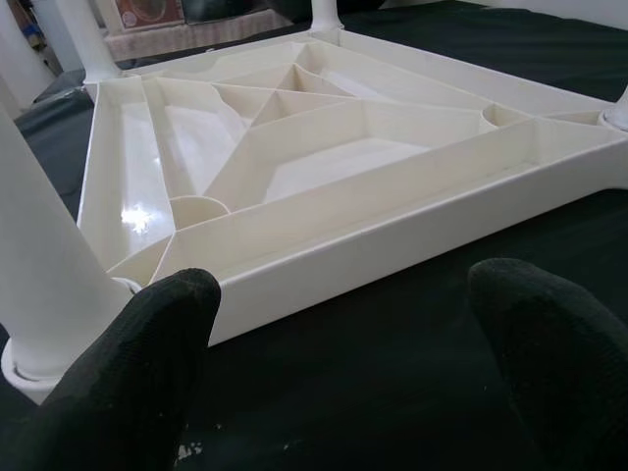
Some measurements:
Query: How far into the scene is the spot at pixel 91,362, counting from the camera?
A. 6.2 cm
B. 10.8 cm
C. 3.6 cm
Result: A
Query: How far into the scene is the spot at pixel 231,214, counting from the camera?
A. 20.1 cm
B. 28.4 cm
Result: A
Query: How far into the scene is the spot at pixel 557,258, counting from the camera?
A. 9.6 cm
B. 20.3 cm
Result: B
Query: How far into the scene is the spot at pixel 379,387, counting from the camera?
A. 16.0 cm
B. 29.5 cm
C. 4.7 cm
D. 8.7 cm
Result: A
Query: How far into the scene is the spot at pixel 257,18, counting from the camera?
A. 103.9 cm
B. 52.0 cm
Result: A
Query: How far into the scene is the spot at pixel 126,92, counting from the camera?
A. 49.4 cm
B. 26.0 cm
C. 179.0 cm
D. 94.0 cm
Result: A
